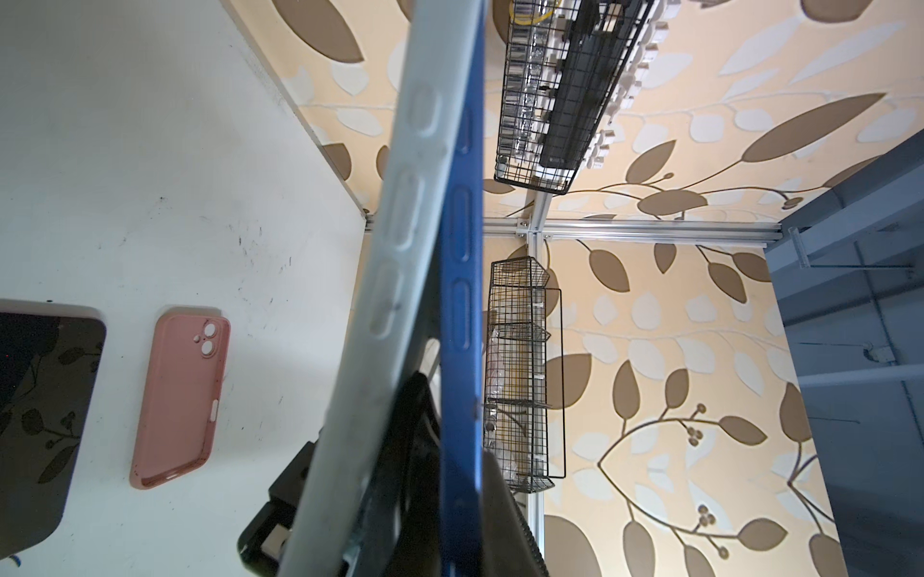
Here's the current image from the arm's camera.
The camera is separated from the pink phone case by 0.321 metres.
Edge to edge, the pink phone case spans 0.076 metres.
